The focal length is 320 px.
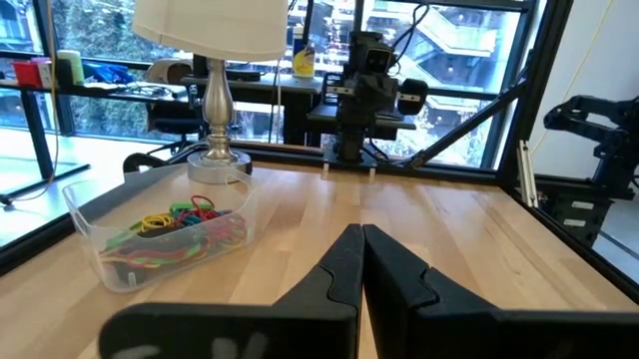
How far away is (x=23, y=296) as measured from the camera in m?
0.313

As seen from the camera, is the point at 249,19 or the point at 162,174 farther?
the point at 162,174

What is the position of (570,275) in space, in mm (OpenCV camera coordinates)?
(331, 123, 427)

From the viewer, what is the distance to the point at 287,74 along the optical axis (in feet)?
4.901

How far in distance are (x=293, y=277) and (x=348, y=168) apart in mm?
412

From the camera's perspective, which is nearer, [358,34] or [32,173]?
[358,34]

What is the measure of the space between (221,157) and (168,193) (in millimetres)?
131

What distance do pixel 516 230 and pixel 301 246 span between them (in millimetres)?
368

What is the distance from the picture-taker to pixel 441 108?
9.053 feet

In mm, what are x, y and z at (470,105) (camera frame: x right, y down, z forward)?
(1279, -675, 2776)

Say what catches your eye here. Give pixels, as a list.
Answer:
- bin [100, 224]

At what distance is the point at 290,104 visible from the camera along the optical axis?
1.225 m

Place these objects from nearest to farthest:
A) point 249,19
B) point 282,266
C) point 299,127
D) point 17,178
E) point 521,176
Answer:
point 282,266
point 249,19
point 521,176
point 299,127
point 17,178

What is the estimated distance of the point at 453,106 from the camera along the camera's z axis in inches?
108.88

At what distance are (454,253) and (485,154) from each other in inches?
18.95

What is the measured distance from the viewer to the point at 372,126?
2.370ft

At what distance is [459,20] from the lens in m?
2.621

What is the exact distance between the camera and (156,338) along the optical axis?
3.6 centimetres
